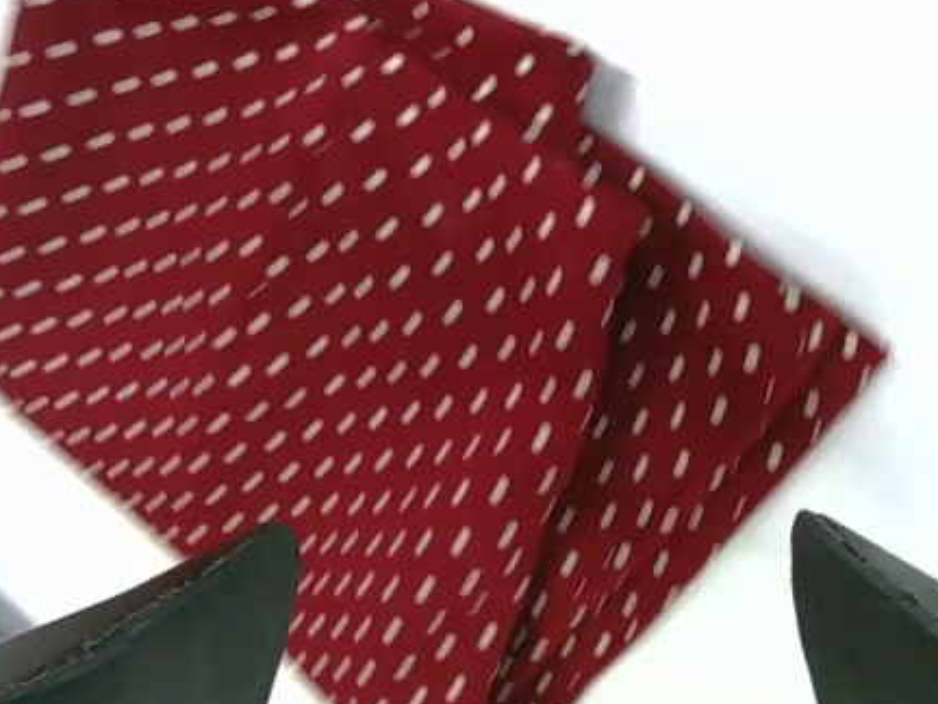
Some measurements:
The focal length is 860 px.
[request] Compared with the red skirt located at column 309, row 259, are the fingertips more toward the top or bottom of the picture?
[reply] Bottom
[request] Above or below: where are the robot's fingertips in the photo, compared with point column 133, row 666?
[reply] Above
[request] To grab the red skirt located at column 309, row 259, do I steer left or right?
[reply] Left
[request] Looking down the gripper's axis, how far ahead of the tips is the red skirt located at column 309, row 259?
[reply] 3.9 in
